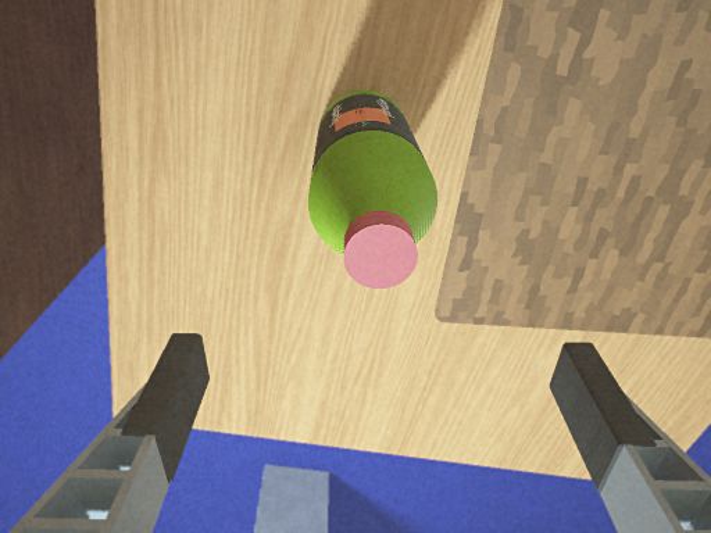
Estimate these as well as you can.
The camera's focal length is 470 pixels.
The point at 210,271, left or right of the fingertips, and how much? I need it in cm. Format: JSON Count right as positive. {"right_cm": -13.0}
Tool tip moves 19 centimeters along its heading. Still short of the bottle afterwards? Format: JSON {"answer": false}
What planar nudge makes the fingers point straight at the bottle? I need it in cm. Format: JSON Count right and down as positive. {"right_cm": -0.1, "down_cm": -2.0}
